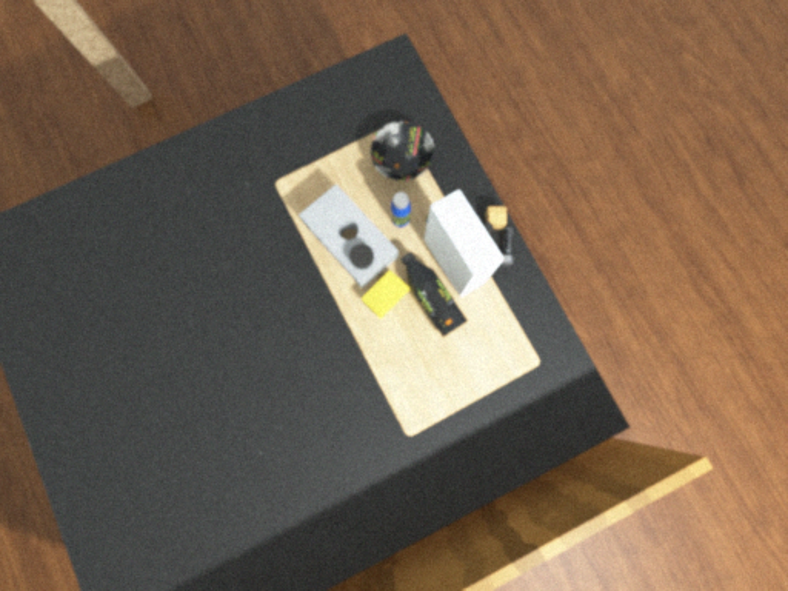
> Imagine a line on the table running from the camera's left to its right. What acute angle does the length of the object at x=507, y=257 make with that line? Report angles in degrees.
84
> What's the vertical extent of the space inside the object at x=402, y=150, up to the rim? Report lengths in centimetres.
3.8
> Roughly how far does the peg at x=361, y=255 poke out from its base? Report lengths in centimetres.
2.0
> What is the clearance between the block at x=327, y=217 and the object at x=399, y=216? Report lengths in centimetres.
4.2
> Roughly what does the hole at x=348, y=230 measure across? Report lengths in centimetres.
4.3
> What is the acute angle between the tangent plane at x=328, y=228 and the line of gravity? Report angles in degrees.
90
